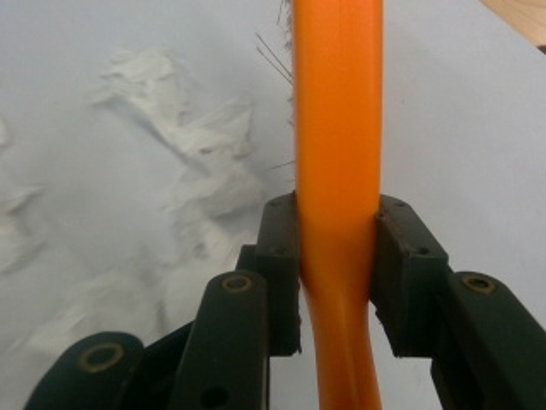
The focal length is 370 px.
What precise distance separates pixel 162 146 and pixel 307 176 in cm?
14.7

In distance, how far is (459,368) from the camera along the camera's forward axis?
64 millimetres

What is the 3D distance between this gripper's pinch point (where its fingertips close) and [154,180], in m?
0.133

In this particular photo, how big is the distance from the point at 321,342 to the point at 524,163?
0.192m

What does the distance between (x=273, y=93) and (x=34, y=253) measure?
158 millimetres

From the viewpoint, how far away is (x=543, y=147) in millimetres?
215

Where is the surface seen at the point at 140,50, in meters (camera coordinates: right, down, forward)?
(-0.081, -0.096, 0.235)

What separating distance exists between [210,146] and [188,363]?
0.559 feet

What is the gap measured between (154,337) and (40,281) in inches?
2.68

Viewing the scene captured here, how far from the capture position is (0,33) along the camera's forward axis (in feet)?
0.786

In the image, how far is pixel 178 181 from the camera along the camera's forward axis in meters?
0.211

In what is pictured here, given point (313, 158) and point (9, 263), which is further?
point (9, 263)

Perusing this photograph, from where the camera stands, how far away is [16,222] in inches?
8.13

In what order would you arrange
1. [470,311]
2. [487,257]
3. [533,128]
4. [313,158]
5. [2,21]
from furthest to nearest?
[2,21] > [533,128] > [487,257] > [313,158] > [470,311]

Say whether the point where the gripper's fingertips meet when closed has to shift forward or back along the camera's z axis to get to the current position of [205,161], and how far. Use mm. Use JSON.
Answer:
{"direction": "forward", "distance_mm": 101}

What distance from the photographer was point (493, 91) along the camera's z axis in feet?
0.739

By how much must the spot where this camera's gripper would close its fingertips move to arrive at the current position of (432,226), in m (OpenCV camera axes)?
(0.073, 0.004, 0.092)

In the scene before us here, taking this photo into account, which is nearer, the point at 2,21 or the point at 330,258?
the point at 330,258

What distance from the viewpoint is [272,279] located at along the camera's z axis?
7.7 cm

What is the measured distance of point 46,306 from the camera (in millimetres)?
196

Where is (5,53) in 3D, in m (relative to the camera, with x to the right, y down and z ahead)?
(-0.161, -0.092, 0.236)

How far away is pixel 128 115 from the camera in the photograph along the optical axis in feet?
0.731

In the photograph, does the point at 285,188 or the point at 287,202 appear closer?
the point at 287,202

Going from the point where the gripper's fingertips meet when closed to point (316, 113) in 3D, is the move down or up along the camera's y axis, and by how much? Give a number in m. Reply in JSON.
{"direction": "up", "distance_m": 0.030}

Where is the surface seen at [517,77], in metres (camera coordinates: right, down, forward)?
(0.159, -0.083, 0.228)

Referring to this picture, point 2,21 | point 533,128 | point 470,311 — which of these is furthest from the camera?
point 2,21

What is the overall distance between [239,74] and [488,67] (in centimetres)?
16.1
